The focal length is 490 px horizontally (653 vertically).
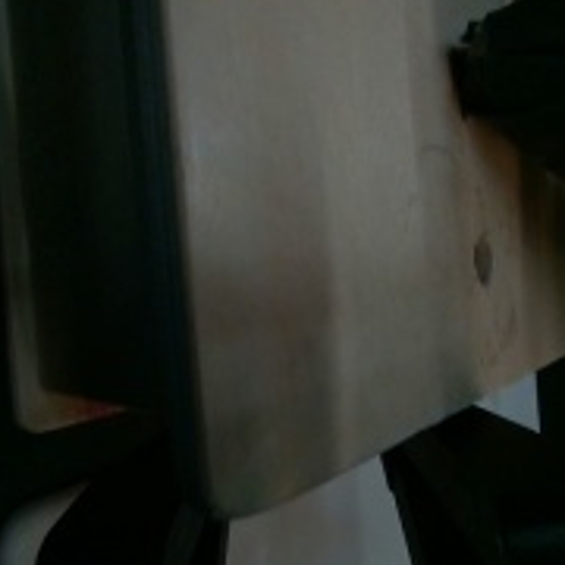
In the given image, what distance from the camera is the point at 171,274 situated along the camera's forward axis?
0.203 ft

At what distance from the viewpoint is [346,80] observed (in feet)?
0.267

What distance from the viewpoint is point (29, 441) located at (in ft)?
0.486

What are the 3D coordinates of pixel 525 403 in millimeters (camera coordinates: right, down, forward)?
(170, 64, 334)

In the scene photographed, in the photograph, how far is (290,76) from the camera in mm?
74

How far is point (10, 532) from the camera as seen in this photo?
14.3cm

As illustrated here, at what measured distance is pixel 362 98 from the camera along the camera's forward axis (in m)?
0.084

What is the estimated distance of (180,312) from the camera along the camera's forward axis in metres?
0.062

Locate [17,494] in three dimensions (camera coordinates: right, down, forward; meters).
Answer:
(-0.079, 0.047, 0.145)

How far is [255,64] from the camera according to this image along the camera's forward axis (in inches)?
2.74

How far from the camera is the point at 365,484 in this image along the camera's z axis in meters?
0.236
